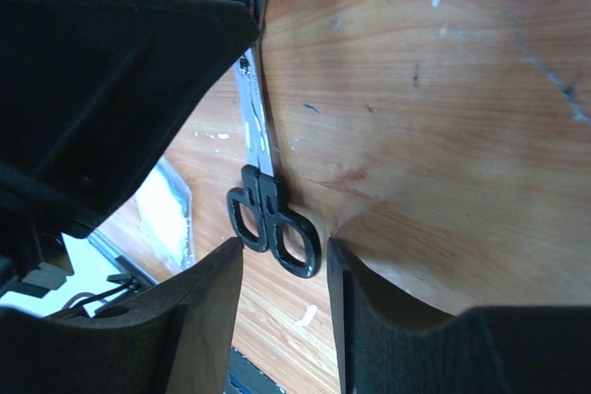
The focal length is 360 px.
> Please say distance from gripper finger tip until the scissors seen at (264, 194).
2.5 cm
